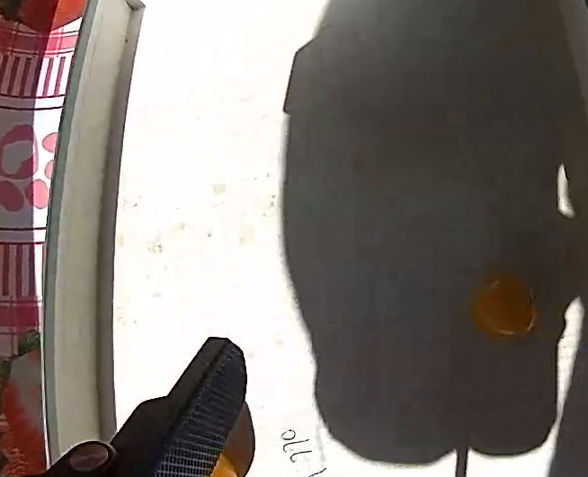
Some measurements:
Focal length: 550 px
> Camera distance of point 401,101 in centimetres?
around 20.6cm
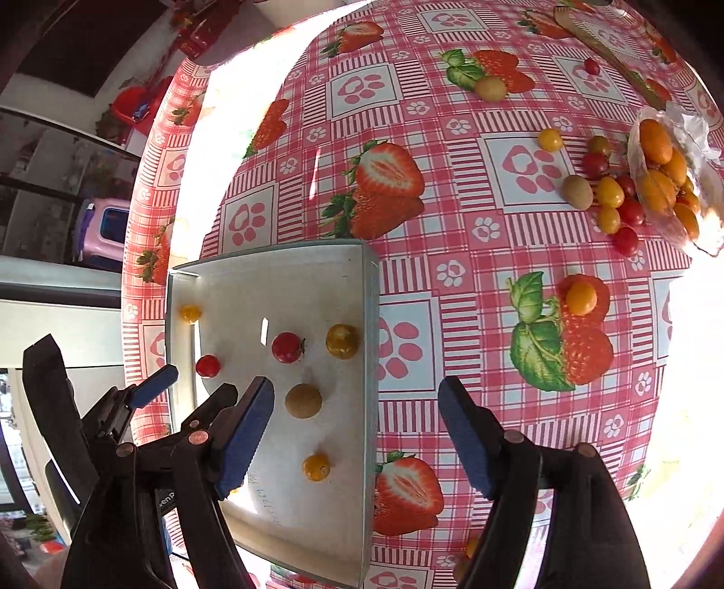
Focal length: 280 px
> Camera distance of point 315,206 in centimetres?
around 21.8cm
